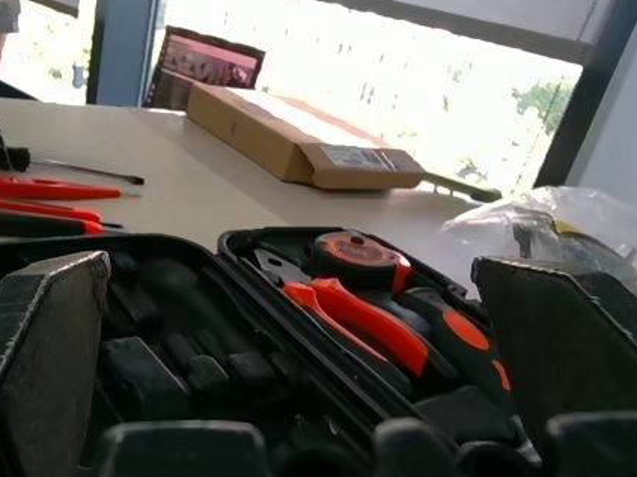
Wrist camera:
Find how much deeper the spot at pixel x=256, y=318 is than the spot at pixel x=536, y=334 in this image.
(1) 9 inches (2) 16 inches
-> (1)
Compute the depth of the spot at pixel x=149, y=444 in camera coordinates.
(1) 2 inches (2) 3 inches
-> (1)
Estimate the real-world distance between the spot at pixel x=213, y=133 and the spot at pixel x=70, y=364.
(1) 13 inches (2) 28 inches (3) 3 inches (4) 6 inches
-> (2)
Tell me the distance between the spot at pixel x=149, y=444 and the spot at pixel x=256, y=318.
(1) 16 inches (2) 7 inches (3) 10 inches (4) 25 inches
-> (3)
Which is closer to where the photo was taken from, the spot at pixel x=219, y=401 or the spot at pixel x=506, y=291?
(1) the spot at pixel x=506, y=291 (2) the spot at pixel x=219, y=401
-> (1)
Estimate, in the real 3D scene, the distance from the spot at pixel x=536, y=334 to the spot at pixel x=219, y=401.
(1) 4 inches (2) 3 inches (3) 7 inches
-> (3)
